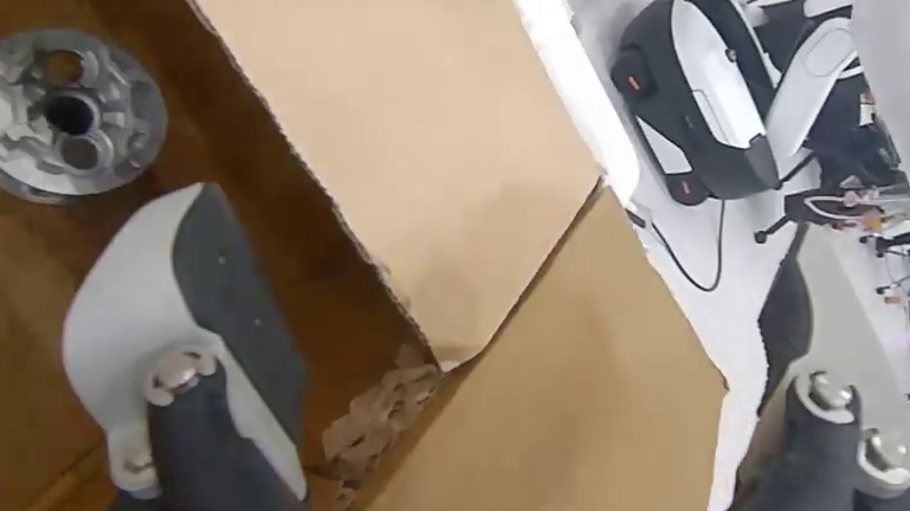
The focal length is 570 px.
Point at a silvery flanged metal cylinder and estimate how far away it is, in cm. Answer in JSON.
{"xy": [60, 111], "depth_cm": 19.2}
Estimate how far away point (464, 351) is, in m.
0.16
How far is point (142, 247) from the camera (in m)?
0.09
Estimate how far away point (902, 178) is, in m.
2.17
